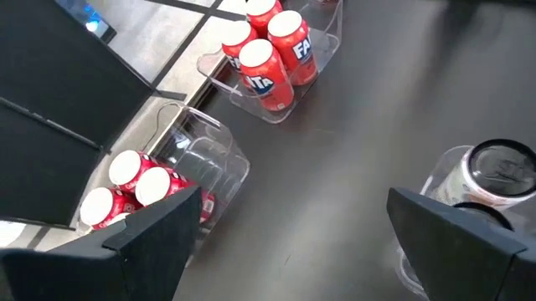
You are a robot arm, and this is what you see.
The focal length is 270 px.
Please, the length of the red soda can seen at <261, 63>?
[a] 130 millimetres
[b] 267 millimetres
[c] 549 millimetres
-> [a]
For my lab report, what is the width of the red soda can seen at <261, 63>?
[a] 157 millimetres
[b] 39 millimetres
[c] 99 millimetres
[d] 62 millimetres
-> [d]
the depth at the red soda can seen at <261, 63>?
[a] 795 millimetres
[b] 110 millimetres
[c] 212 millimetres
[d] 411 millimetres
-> [d]
